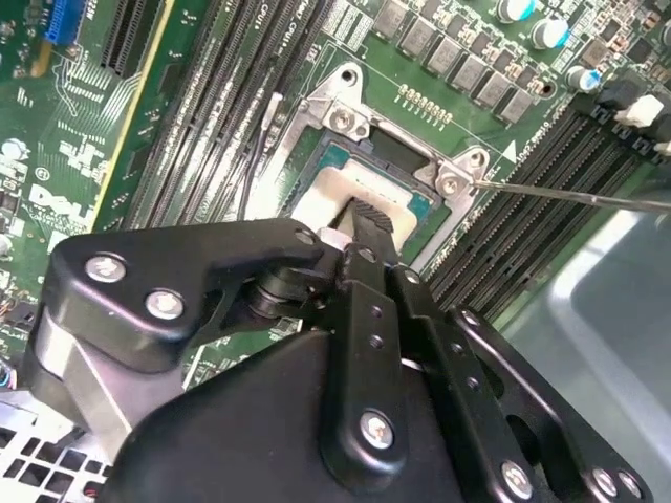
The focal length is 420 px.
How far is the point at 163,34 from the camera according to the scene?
0.353 feet

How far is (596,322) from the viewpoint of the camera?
6.22 inches

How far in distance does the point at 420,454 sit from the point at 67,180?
0.522 ft

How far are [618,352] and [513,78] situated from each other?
4.06 inches

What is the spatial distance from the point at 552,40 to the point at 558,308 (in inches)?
4.16

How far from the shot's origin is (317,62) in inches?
5.50

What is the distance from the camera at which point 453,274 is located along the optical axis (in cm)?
17.8

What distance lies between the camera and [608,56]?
140 mm

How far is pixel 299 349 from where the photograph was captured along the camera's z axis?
0.08 metres

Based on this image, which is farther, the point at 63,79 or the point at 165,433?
the point at 63,79

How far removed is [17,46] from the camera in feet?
0.38

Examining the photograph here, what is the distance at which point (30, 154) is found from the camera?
0.15m

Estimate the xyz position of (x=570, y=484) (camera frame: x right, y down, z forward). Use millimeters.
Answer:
(48, 47, 82)

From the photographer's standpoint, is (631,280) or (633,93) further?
(631,280)

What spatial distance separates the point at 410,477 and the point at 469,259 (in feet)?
0.40

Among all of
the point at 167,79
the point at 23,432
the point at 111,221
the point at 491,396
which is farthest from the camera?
the point at 23,432

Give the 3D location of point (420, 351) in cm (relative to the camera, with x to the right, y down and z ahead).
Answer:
(2.1, 2.5, 9.9)

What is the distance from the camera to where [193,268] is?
0.266 ft

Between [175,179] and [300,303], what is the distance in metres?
0.08

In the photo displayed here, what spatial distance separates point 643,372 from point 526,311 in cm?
5.6

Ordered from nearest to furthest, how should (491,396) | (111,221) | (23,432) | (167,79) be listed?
(491,396), (167,79), (111,221), (23,432)

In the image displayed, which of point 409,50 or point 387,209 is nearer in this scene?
point 409,50

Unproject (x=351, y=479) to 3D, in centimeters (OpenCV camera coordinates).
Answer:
(0.3, 3.3, 5.9)
